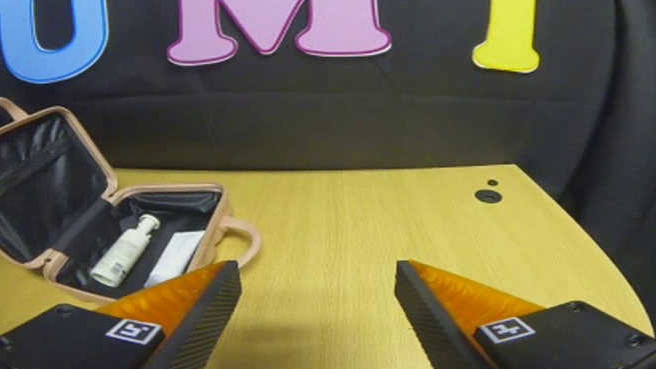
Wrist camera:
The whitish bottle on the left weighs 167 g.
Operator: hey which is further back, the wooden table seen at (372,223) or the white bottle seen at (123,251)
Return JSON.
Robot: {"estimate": "wooden table"}
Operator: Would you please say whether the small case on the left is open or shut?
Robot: It is open.
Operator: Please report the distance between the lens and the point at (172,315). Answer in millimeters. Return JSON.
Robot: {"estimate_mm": 88}
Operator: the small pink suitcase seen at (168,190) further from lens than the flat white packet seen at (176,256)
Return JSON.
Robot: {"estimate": true}
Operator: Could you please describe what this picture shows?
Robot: Two gripper fingers with orange parts reach over a light wooden table, with a small pinkish case containing a whitish bottle and a flat white item on the left, and a black cloth with colourful letters behind.
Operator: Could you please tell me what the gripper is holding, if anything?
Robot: The gripper is not holding anything.
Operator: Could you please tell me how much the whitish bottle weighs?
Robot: The whitish bottle weighs 167 g.
